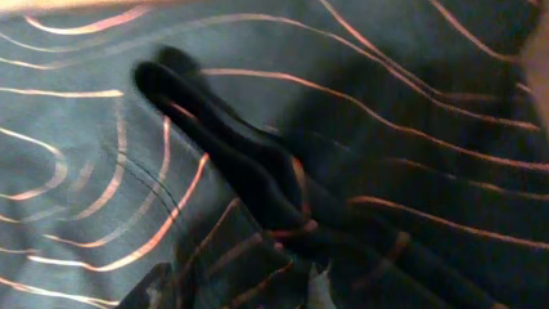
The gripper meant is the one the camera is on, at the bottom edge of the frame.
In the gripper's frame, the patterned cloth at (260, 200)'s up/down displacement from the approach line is ten millimetres up.
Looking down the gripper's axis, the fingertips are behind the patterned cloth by twenty-four millimetres.
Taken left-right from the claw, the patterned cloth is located six millimetres right.
